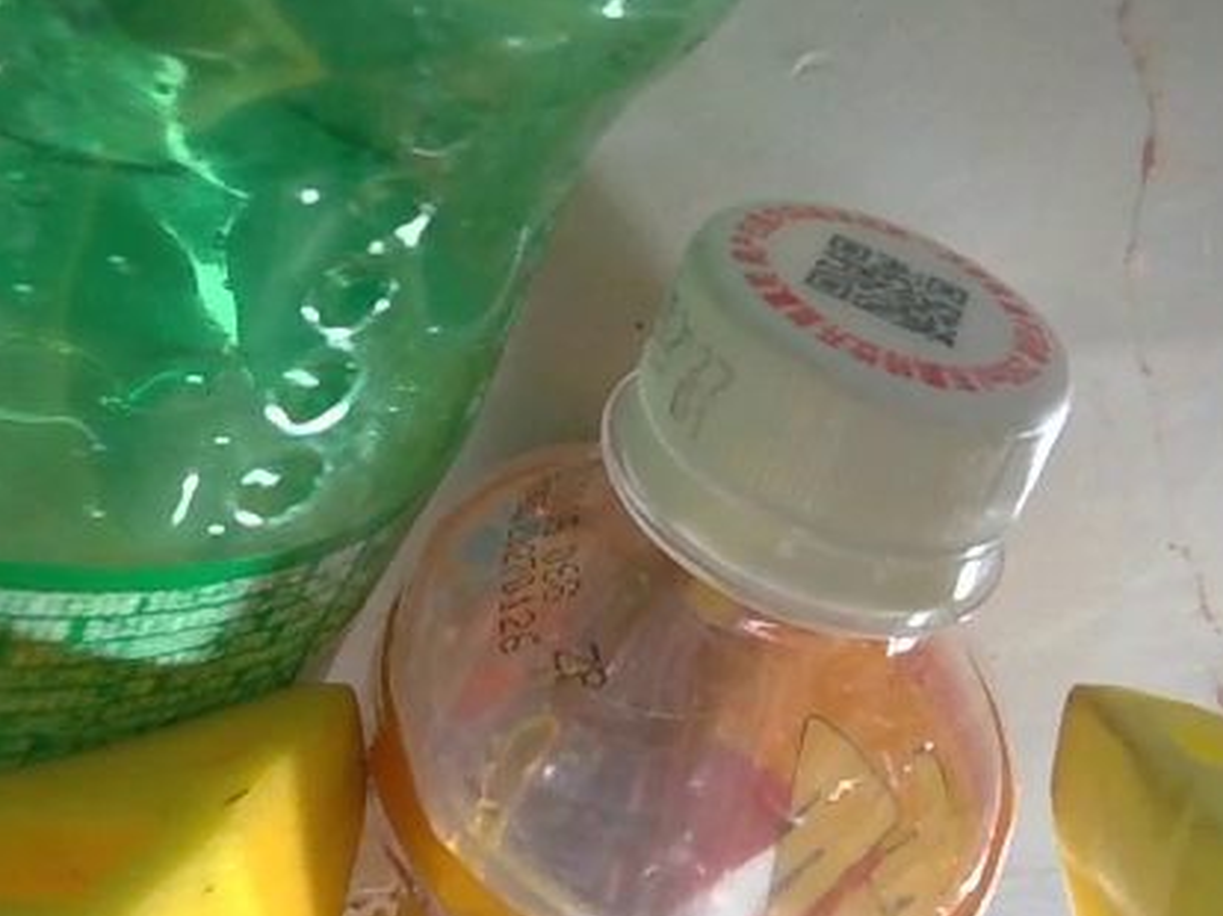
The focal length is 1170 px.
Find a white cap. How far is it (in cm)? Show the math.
Pixel: (831, 429)
Opposite edges: (656, 329), (1018, 510)
Apparent span = sqrt((1018 - 656)^2 + (510 - 329)^2) = 405 px
Real span ≈ 2.9 cm
Distance = focal length * real span / apparent span = 1170 * 2.9 / 405 = 8.4 cm
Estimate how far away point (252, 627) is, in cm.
8.1
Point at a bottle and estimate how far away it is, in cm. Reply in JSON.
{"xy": [692, 769], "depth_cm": 8.4}
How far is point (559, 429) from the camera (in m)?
0.13
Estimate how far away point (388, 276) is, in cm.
7.7
